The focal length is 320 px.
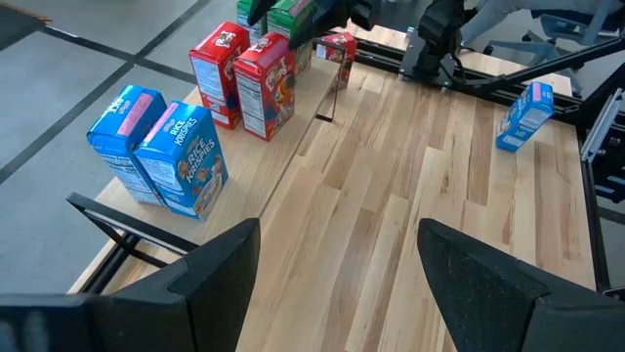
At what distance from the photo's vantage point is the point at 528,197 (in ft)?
2.003

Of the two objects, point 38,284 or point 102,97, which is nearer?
point 38,284

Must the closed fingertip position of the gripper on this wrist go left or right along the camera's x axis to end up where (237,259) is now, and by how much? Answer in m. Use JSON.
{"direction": "left", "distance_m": 0.030}

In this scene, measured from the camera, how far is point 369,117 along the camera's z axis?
700 mm

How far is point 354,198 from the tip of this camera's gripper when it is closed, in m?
0.479

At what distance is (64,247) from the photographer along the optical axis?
1.313 metres

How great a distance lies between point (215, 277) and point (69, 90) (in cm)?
228.9

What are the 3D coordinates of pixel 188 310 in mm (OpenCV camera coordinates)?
(-23, 24, 58)

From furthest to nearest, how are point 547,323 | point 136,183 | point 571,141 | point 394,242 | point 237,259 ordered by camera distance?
point 571,141 > point 394,242 > point 136,183 > point 237,259 > point 547,323

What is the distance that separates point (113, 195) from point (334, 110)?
0.466m

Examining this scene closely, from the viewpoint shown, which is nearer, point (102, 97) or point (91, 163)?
point (91, 163)

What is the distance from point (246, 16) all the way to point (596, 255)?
70.0 centimetres

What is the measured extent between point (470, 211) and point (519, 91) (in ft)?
1.247

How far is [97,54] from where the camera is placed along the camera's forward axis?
200.1 centimetres

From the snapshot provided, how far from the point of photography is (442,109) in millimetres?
731

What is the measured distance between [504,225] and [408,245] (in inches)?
7.52

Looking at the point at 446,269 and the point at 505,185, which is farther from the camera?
the point at 505,185

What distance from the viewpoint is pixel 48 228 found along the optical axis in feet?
4.431

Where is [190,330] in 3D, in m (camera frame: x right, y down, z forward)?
(-0.023, 0.029, 0.060)

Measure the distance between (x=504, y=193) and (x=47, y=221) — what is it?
172.0 centimetres

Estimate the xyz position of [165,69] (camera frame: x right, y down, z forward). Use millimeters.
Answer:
(-932, -680, 1966)

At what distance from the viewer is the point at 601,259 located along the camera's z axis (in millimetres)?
542

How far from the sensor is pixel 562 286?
0.202 ft

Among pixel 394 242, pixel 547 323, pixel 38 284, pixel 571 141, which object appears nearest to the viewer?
pixel 547 323

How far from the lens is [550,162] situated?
0.664m

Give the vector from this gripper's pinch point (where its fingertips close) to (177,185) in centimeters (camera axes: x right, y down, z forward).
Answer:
(-14.6, -1.3, 20.2)

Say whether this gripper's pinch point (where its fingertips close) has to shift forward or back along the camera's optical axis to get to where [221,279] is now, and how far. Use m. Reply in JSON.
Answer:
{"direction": "back", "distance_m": 0.037}
